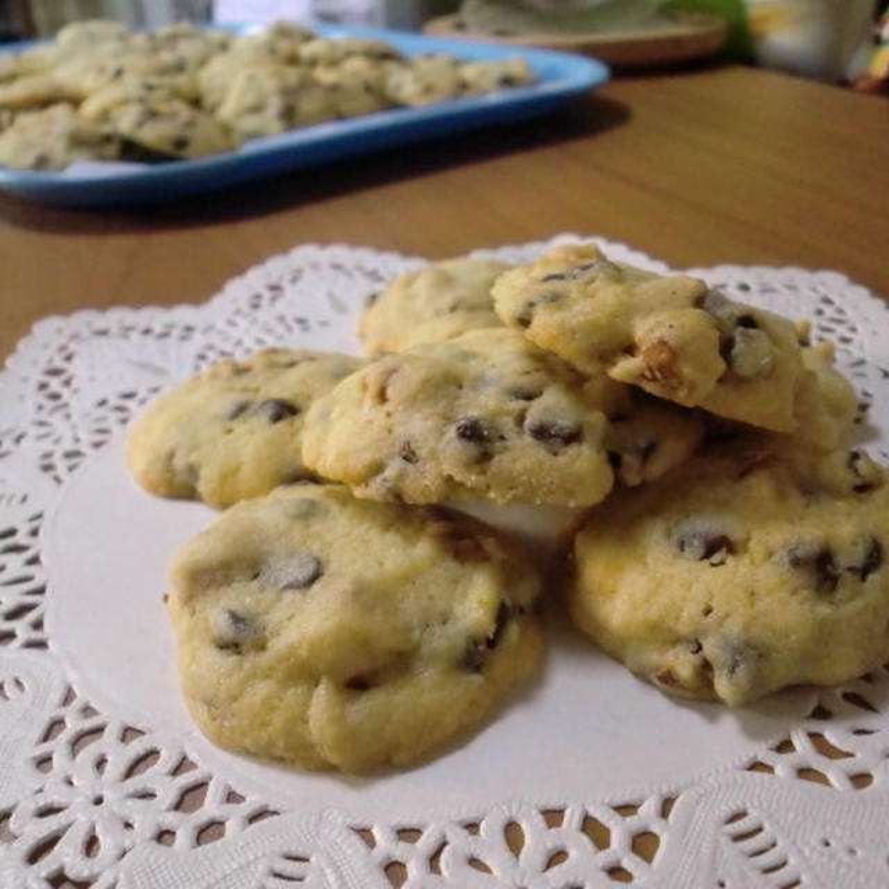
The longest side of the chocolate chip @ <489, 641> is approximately 1.1 centimetres.
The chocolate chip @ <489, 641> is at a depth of 20.8 centimetres.
